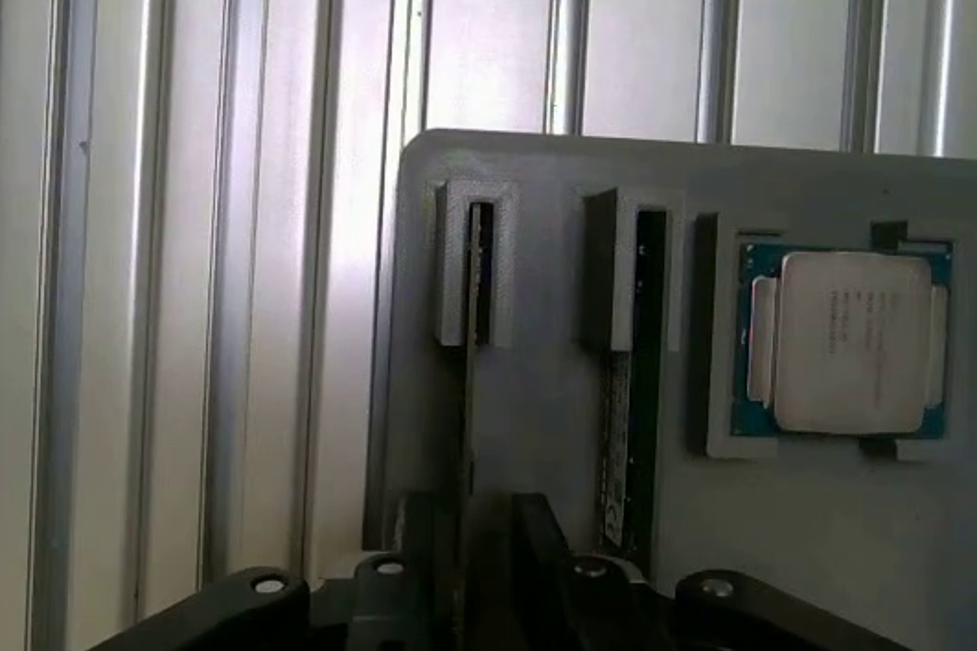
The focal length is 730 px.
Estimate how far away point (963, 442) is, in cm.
17.4
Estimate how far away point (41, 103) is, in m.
0.175
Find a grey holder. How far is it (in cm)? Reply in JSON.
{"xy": [543, 194], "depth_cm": 17.5}
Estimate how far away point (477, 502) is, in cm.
17.4
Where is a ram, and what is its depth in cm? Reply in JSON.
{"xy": [470, 381], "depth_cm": 15.6}
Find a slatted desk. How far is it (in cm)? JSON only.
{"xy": [111, 304], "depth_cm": 17.6}
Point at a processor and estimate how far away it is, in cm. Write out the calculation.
Pixel: (849, 341)
Opposite edges: (739, 337), (945, 345)
Size in the image = √((945 − 739)² + (345 − 337)²) = 206 px
Physical size ≈ 5.1 cm
Distance = focal length × physical size ÷ size in the image = 730 × 5.1 ÷ 206 = 18.1 cm
